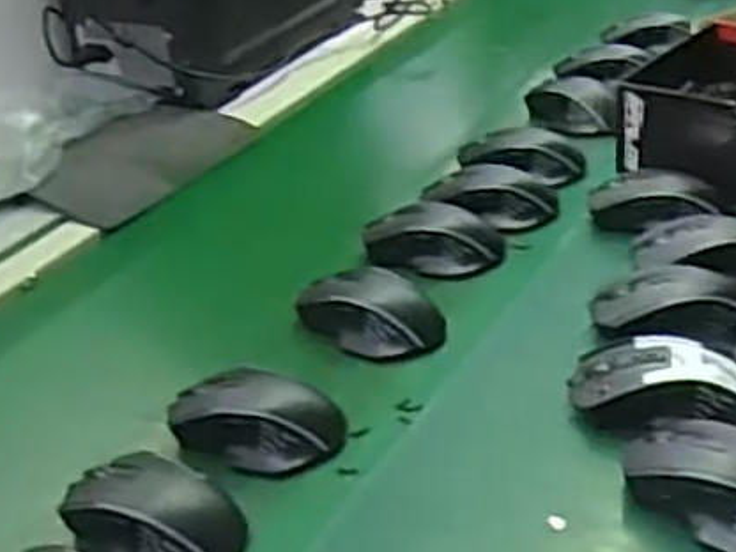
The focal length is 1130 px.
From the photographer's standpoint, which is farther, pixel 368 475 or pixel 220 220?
pixel 220 220

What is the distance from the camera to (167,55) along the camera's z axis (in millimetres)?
1207

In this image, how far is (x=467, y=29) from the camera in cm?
144.4

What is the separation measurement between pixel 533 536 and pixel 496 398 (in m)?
0.13

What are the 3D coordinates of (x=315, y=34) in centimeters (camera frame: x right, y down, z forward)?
(-6.4, -29.5, 136.7)

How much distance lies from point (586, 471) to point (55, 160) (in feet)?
2.15

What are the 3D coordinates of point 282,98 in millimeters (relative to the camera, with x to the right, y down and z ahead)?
(-95, -197, 1248)

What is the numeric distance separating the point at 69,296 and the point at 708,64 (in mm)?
610

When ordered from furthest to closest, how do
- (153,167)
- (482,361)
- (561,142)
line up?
(153,167)
(561,142)
(482,361)

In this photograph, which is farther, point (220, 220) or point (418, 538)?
point (220, 220)

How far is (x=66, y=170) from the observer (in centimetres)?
112.1

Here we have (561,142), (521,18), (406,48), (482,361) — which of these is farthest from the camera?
(521,18)

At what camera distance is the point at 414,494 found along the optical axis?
691mm

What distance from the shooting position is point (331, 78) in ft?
4.22

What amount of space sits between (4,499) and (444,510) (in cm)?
44.2

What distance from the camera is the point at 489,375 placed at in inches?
30.76

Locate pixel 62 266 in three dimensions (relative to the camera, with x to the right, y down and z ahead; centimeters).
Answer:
(-25.9, -0.9, 97.6)

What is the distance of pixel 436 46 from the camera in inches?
54.76

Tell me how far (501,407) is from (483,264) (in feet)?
0.58

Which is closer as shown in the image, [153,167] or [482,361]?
[482,361]

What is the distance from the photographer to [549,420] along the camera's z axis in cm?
73.2

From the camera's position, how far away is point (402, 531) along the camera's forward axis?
26.15 inches

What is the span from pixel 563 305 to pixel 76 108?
0.60 meters
